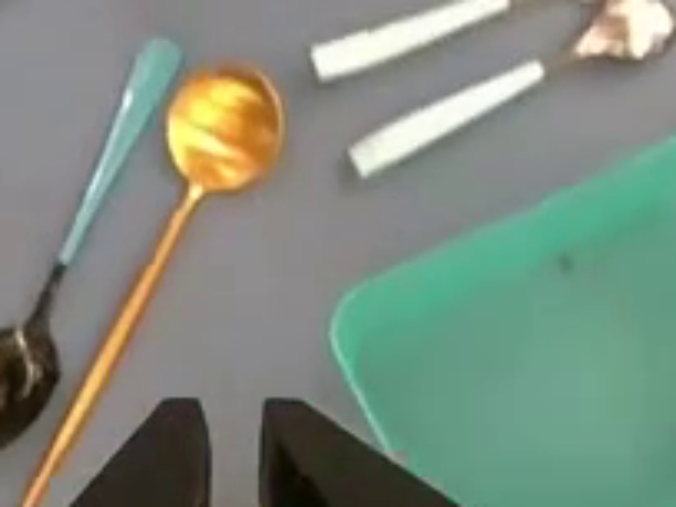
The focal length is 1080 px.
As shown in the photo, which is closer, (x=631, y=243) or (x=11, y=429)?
(x=11, y=429)

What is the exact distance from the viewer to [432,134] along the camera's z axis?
46.5 centimetres

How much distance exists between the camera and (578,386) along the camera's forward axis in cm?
44.9

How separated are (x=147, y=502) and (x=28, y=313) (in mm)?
387

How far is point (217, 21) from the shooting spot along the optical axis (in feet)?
1.587

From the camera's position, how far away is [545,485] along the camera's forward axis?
43.8 cm

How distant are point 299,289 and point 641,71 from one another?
0.565 ft

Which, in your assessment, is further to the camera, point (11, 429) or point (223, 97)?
point (223, 97)

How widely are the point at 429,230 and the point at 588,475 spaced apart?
11.5 cm

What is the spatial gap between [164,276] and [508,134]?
157mm

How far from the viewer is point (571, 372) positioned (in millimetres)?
451

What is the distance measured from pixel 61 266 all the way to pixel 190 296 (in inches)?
2.23

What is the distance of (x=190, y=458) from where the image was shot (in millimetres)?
88

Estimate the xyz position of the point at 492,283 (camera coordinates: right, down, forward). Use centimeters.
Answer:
(6.0, 1.2, 45.8)

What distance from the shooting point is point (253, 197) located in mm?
464

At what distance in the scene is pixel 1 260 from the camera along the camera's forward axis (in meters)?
0.452

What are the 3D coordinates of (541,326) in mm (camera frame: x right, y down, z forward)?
(79, 29, 455)

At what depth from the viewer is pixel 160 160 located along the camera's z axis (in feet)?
1.529

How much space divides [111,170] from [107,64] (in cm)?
5.2

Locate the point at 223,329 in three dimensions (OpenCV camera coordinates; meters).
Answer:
(-0.049, 0.032, 0.449)
